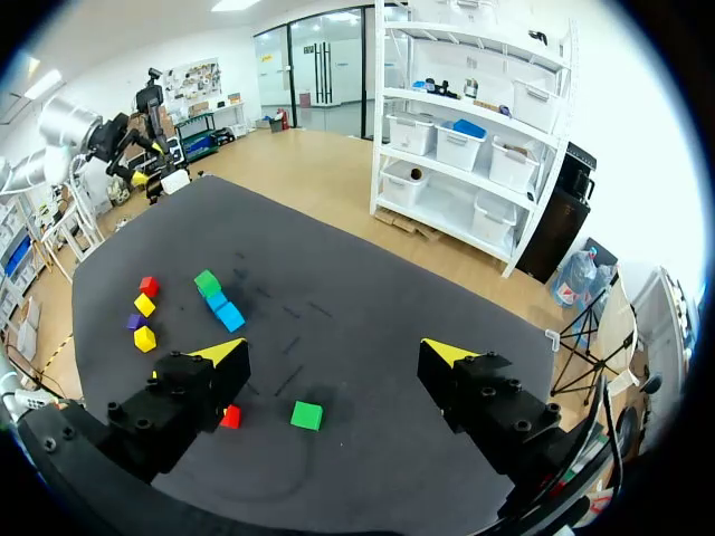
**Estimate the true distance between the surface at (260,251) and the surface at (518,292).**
approx 1.55 m

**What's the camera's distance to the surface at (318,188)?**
It's 2.11 m away.

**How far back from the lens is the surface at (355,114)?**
3.02 m or so.

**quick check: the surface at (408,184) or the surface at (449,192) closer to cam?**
That would be the surface at (408,184).

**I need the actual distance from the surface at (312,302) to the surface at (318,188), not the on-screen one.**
1.89 m

